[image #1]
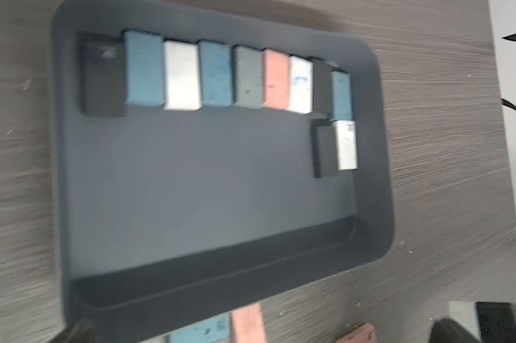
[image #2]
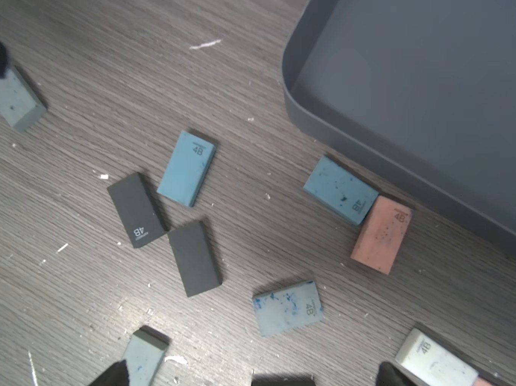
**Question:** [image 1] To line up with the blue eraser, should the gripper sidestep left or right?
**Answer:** left

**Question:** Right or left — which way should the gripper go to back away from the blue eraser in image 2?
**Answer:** left

